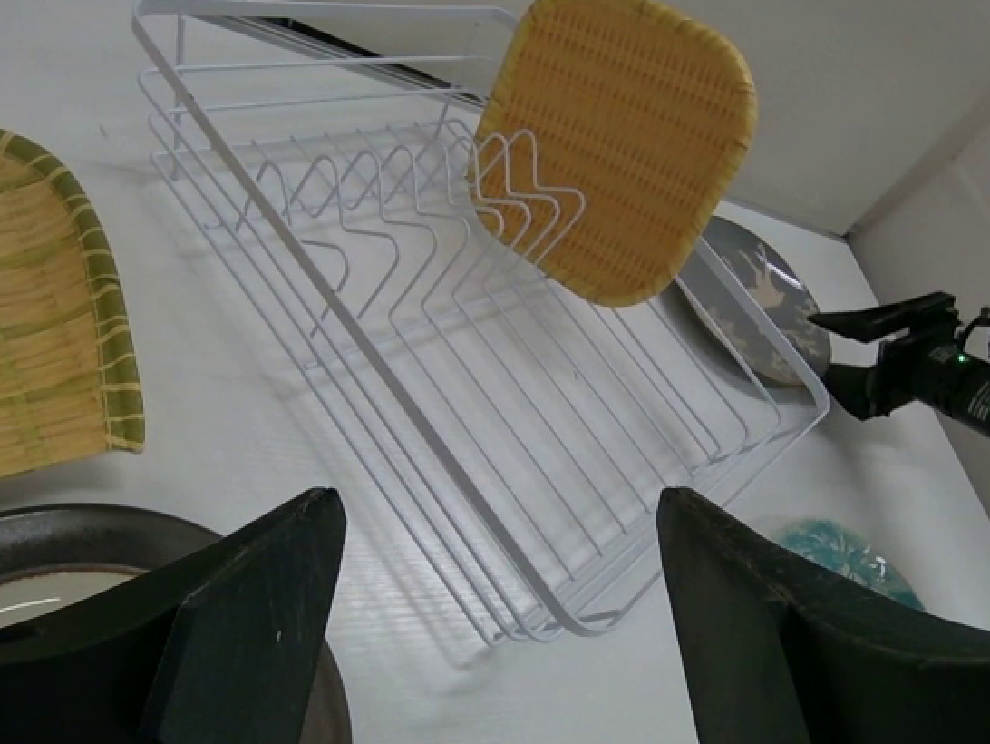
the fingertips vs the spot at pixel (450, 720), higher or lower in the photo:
Higher.
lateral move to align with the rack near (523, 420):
0.5 centimeters right.
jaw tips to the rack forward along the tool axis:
23.9 centimeters.
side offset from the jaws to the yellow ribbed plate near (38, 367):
22.7 centimeters left.
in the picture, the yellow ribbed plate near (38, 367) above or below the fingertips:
Above.
